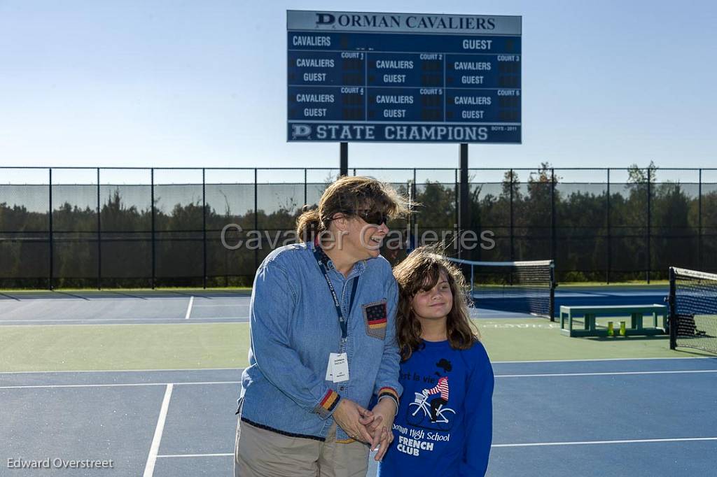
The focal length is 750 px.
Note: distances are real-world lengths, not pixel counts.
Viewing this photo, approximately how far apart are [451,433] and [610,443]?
364cm

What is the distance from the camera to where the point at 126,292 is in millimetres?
22516

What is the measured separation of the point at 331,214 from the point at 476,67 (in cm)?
1755

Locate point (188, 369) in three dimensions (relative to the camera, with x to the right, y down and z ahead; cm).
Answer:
(-220, 170, 965)

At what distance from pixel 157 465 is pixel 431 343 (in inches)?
127

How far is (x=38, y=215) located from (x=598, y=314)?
17.4 m

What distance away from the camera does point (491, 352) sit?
1102cm

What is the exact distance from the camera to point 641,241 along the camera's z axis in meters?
24.9

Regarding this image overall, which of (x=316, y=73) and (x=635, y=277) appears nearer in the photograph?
(x=316, y=73)

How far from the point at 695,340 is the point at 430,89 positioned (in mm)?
9824

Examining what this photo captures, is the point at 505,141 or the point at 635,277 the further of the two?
the point at 635,277

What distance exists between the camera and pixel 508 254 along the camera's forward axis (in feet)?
79.0

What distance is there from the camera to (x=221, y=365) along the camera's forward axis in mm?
9953

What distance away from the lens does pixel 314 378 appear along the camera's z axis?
2.59 metres

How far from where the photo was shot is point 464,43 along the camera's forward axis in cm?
1942

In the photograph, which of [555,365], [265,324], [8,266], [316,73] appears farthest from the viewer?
[8,266]

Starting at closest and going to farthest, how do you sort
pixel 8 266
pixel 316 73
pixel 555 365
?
1. pixel 555 365
2. pixel 316 73
3. pixel 8 266

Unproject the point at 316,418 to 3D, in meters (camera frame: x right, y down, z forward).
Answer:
(-0.15, 0.64, 2.66)

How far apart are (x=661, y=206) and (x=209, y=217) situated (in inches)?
597

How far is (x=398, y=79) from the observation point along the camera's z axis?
63.3 feet

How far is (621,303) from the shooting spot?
18.3 m

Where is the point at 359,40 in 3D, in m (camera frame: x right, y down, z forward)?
(0.03, -5.07, 19.06)
